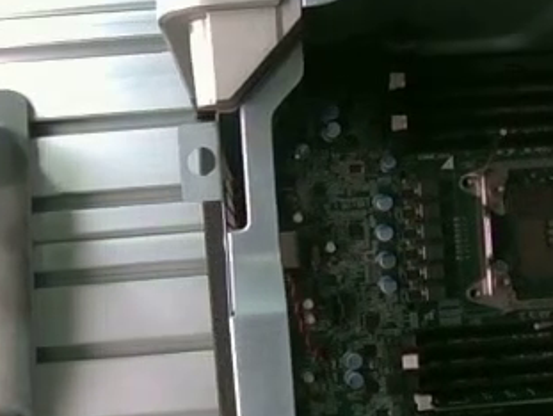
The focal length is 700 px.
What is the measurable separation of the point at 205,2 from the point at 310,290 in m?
0.18

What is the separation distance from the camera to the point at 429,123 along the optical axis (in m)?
0.35

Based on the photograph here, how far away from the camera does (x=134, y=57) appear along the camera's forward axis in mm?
376

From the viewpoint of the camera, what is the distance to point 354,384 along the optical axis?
34.2 cm

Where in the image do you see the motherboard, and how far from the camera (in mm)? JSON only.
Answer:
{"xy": [331, 262], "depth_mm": 352}

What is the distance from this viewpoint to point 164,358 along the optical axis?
0.36m

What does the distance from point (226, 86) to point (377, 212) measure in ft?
0.54

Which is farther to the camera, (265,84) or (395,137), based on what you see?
(395,137)

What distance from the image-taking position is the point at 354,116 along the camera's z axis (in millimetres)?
356

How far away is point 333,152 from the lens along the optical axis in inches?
14.01

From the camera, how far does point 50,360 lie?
0.36m

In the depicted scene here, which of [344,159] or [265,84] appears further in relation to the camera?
[344,159]

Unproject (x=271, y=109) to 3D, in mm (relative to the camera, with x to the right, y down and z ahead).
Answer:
(-2, -30, 221)

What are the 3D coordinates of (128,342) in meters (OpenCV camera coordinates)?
(-0.078, 0.071, 0.365)

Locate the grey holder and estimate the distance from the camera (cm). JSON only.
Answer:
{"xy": [9, 368], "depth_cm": 35.9}

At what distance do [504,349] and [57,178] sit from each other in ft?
0.81

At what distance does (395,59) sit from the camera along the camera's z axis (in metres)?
0.35

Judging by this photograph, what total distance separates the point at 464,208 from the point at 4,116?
0.24 m

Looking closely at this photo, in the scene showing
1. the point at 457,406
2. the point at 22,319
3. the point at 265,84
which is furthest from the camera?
the point at 22,319
